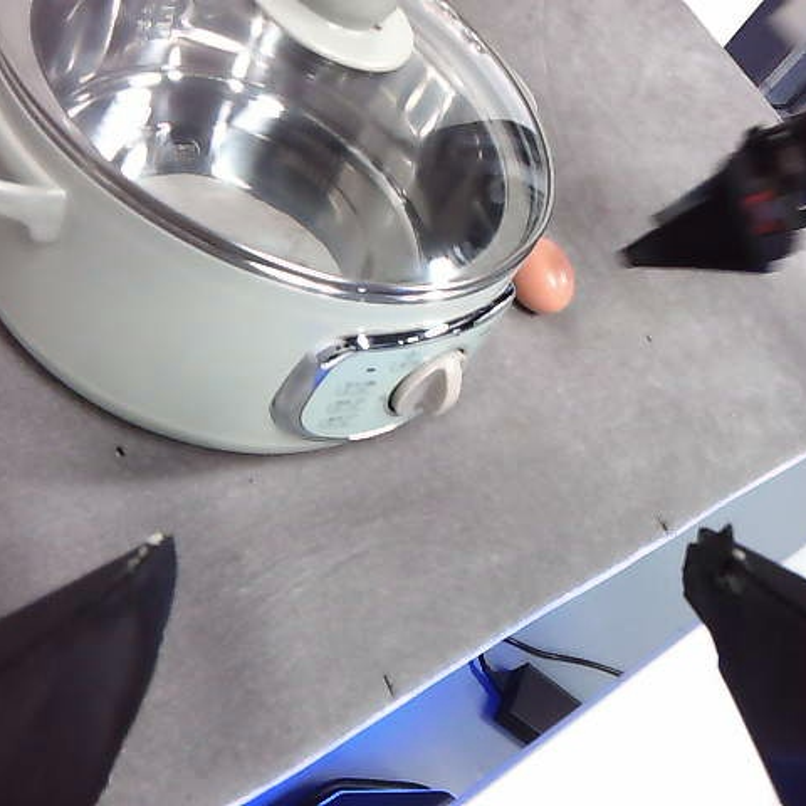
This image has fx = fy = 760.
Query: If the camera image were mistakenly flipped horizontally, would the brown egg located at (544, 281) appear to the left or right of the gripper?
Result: Left.
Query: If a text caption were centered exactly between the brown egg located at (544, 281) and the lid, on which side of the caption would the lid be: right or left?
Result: Left.
